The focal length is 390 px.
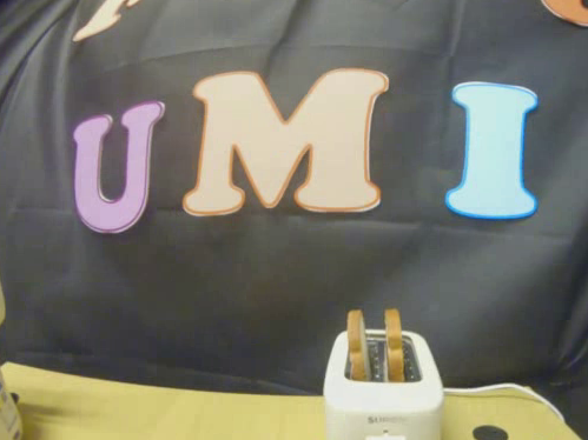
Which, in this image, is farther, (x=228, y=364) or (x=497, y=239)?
(x=228, y=364)

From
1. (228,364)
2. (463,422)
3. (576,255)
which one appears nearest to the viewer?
(463,422)

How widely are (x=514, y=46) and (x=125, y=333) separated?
1074 millimetres

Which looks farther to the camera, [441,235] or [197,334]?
[197,334]

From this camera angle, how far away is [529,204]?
0.597 metres

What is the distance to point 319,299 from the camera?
0.690m

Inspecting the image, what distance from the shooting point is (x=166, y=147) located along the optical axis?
73.8cm

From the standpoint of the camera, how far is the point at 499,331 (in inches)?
23.07

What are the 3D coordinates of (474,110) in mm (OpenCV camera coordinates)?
(312, -251, 636)

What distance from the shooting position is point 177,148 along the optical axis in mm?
737

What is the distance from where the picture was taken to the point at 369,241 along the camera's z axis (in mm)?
670

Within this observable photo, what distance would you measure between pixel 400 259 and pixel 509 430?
15.08 inches

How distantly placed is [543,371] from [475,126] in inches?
22.37

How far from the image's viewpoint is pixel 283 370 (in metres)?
0.704

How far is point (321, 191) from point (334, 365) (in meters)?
0.379

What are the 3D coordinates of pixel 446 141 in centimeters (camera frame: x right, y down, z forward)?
(26.5, -17.3, 65.2)

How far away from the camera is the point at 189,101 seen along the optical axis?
28.97 inches

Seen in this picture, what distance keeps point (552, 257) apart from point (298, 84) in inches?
24.06

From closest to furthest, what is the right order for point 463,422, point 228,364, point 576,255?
point 463,422 < point 576,255 < point 228,364

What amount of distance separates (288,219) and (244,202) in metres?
0.093

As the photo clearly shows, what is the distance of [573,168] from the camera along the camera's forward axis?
574 mm

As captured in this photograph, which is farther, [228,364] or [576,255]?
[228,364]

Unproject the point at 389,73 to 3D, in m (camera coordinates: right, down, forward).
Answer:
(0.153, -0.329, 0.679)
